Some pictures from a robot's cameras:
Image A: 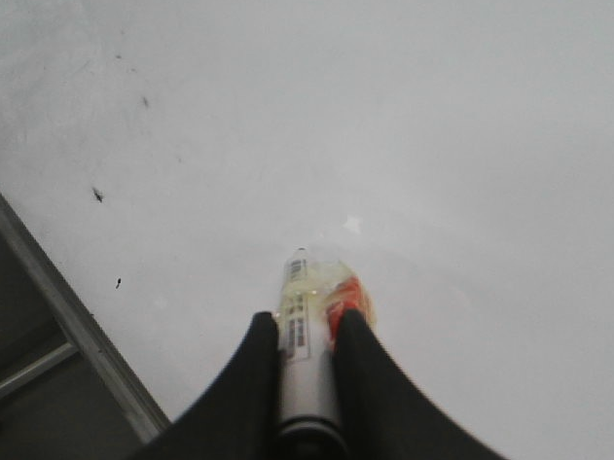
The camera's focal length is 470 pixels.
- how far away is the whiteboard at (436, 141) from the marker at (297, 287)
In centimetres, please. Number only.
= 10.6
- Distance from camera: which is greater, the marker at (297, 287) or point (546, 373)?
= point (546, 373)
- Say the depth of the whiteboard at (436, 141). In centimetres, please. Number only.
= 19.8
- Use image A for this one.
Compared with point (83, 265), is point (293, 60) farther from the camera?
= no
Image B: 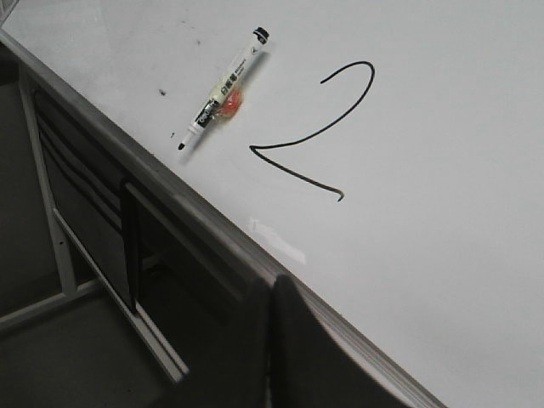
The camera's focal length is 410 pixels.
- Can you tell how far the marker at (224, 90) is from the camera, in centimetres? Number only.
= 39.0
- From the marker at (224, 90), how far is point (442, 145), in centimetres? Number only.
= 20.1
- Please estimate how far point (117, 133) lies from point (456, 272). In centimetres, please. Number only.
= 38.4
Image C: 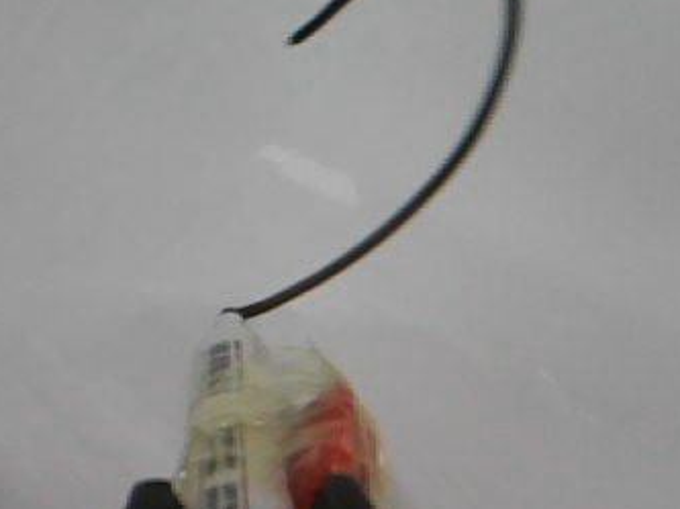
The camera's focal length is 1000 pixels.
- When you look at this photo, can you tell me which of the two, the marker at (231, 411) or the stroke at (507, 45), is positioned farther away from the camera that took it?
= stroke
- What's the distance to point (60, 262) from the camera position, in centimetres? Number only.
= 22.5
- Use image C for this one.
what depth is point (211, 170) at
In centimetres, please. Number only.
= 20.7
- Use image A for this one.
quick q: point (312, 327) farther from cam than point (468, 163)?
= no
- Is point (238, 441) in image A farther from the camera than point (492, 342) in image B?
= no
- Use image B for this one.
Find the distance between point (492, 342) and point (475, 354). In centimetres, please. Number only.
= 1.2
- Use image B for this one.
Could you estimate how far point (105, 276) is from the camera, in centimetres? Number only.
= 87.5
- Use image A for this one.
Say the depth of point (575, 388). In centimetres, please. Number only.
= 16.3
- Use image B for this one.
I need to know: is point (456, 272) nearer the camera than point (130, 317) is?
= yes
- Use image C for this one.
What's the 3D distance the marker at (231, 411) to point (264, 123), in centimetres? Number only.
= 8.9
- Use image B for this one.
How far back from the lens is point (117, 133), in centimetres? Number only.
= 47.9
